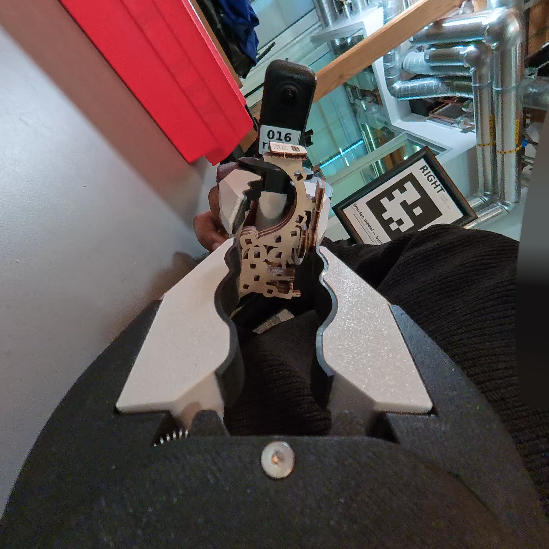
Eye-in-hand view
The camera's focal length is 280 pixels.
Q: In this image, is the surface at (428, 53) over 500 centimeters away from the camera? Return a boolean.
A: false
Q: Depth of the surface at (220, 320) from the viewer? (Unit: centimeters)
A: Maybe 8.6 centimeters.
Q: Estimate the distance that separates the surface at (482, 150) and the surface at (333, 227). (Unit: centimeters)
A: Just about 154.1 centimeters.
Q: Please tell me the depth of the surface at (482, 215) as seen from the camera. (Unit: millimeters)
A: Around 2689 millimeters.
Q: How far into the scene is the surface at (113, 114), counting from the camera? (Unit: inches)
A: 10.2 inches.
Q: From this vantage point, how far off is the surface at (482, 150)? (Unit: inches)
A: Roughly 98.6 inches from the viewpoint.
